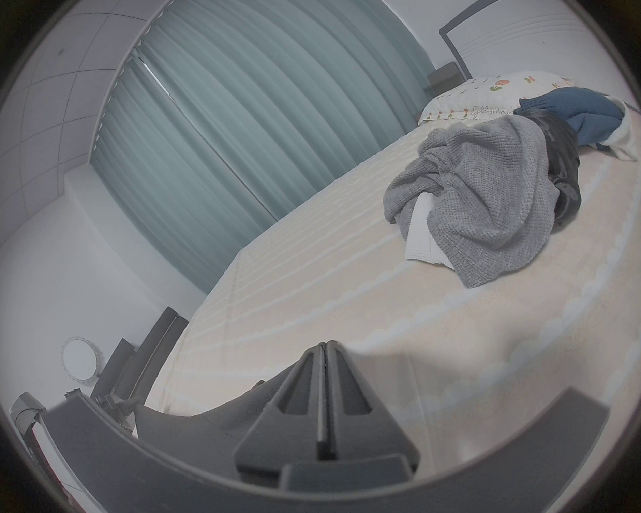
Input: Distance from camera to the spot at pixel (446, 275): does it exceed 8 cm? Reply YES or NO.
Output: YES
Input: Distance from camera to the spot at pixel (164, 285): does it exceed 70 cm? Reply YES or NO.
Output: YES
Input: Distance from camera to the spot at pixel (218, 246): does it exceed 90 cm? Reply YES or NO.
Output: YES
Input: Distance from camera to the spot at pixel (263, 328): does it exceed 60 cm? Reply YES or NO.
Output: NO
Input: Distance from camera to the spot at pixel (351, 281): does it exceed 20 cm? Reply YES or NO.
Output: YES
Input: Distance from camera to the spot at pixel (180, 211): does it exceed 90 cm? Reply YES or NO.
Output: YES
